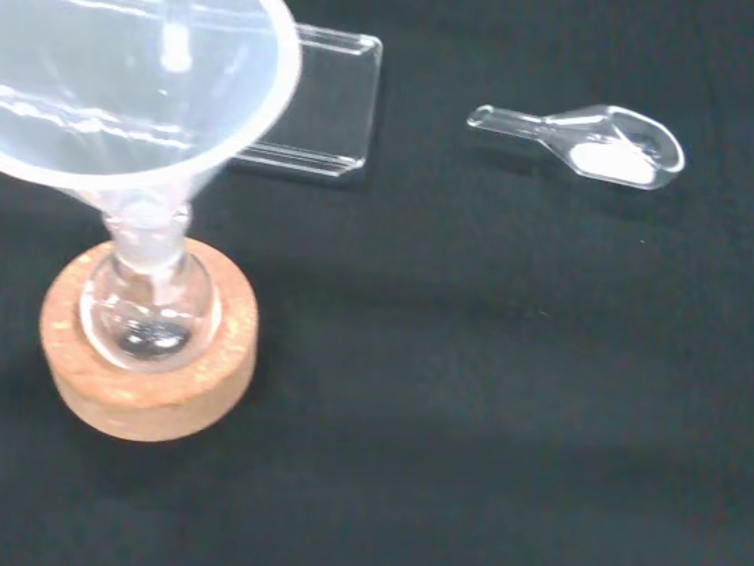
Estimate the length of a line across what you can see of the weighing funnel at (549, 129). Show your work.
Physical size ≈ 10.9 cm
Edge pixels: (473, 112), (684, 160)
Apparent size = √((684 - 473)² + (160 - 112)²) = 216 px
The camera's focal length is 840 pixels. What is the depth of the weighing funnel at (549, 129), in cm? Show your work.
Depth = focal length · physical size / apparent size = 840 · 10.9 / 216 = 42.4 cm
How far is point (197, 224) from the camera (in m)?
0.38
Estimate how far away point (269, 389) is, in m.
0.34
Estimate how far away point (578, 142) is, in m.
0.43
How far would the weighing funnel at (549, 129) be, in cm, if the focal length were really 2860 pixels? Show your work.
Depth = focal length · physical size / apparent size = 2860 · 10.9 / 216 = 144.3 cm
